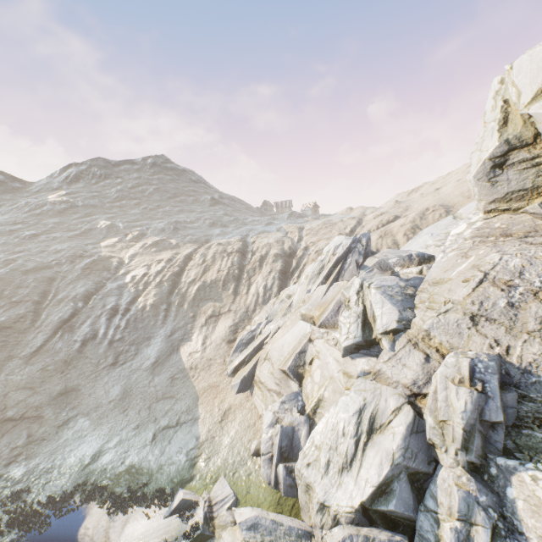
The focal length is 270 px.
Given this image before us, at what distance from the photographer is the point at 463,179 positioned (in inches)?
1790

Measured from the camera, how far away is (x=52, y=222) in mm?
62562

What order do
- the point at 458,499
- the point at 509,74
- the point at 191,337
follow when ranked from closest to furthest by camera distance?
1. the point at 458,499
2. the point at 509,74
3. the point at 191,337

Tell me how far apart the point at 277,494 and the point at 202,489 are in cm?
425

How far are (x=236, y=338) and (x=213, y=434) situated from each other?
10500 millimetres

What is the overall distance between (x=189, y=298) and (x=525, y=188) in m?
32.6

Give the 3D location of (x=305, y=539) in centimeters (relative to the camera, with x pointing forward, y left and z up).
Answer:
(1141, -144, -1129)

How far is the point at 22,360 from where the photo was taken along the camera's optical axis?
26906 millimetres

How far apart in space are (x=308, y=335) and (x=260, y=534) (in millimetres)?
11289

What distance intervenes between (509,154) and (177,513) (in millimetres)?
25253

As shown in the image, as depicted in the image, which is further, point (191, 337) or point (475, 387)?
point (191, 337)

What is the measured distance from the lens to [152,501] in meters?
14.6

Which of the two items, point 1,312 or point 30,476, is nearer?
point 30,476

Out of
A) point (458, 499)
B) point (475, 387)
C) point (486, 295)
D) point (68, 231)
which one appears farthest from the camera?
point (68, 231)

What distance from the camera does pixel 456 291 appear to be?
45.1 feet

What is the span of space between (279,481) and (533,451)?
36.0 ft

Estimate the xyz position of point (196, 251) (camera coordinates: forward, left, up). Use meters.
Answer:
(49.00, 13.55, 3.45)

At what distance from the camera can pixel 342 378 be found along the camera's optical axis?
1602 centimetres

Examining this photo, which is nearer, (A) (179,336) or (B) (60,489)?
(B) (60,489)

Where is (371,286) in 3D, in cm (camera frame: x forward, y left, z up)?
(1728, -640, -100)

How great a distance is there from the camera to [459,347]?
12180 mm

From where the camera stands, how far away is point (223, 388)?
2245cm

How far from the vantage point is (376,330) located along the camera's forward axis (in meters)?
15.5
